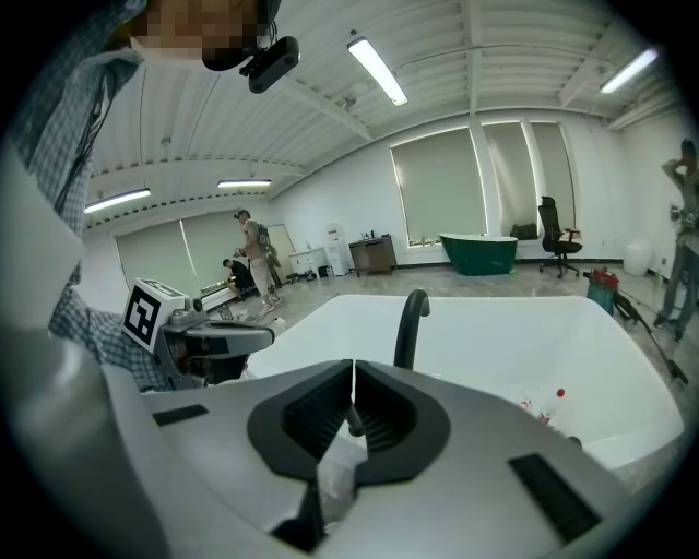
The spout at column 411, row 324 and the green tub at column 478, row 252: which of them is farther from the lens?
A: the green tub
B: the spout
=> A: the green tub
Need depth of the spot at pixel column 258, row 145 from the camera.
A: 136 centimetres
B: 222 centimetres
C: 361 centimetres
D: 84 centimetres
=> B: 222 centimetres
What distance is the spot at pixel column 299, row 275 from the camera at?
A: 726 centimetres
B: 468 centimetres
=> B: 468 centimetres
What depth does the camera see the spot at pixel column 334, row 176 at?
A: 203 centimetres
B: 362 centimetres
=> B: 362 centimetres
